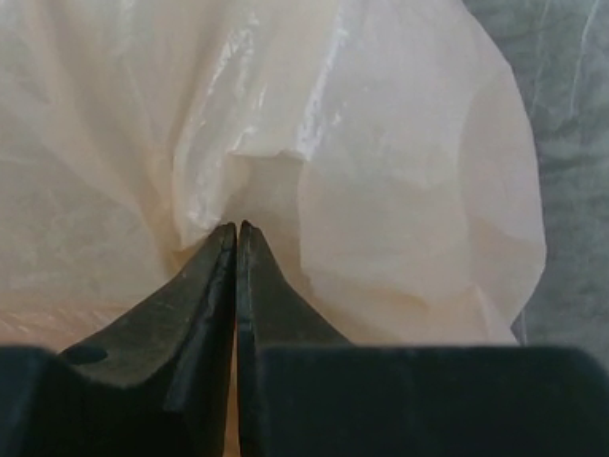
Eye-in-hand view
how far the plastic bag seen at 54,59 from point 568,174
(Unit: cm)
16.0cm

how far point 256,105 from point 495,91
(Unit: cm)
6.6cm

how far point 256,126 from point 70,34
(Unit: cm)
7.1cm

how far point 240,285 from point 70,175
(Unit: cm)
11.8cm

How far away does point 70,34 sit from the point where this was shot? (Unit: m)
0.191m

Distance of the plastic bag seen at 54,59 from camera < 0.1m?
no

